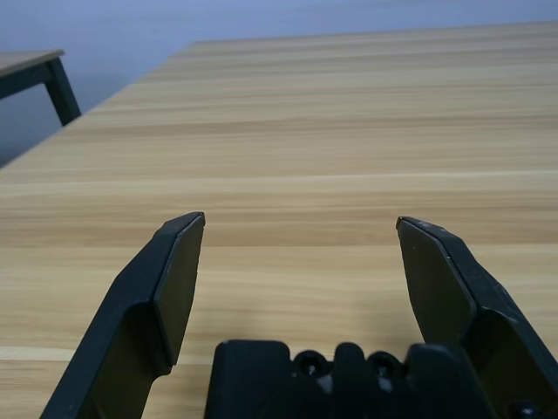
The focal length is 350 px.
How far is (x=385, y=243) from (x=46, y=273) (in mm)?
211

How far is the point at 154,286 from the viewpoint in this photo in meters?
0.08

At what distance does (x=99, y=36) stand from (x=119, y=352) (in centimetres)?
123.3

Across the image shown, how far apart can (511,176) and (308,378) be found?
0.28 metres

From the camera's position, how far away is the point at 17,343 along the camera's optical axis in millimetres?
169

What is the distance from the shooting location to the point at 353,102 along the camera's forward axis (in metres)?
0.46

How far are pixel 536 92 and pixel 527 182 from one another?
0.854 feet

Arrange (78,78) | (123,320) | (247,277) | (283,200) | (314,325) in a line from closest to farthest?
(123,320) → (314,325) → (247,277) → (283,200) → (78,78)

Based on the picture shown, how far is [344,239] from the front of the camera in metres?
0.22

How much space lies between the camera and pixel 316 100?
47.8 cm

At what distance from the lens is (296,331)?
16.6 centimetres

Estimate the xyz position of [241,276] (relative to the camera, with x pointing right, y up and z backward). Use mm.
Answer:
(-22, -37, -200)

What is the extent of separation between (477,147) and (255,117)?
251mm

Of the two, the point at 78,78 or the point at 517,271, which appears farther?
the point at 78,78

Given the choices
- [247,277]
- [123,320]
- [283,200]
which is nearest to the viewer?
[123,320]

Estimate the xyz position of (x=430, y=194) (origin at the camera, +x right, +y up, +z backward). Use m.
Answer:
(0.114, 0.013, -0.260)

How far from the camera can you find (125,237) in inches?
9.35

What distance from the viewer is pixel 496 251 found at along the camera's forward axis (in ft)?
0.66

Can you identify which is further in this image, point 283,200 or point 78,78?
point 78,78

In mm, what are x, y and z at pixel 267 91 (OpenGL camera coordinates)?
(-18, 185, -531)

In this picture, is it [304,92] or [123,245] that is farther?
[304,92]

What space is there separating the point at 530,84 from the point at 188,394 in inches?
22.00

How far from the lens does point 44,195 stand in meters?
0.30
